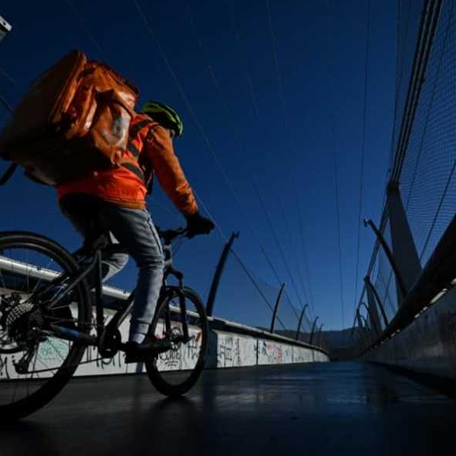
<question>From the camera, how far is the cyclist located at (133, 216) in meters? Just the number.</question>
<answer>1.87</answer>
